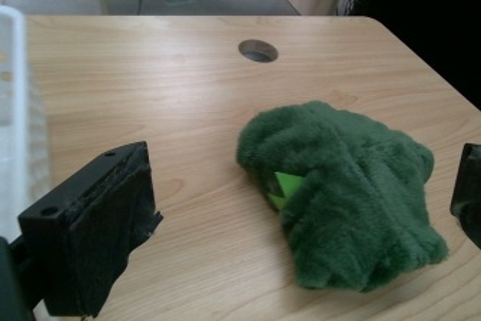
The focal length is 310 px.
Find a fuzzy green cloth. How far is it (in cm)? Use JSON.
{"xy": [338, 169], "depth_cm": 20.0}
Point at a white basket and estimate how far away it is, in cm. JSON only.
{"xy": [3, 89], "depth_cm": 21.6}
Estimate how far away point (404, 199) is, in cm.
20.1
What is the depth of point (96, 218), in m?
0.064
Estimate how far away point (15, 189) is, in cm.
11.9
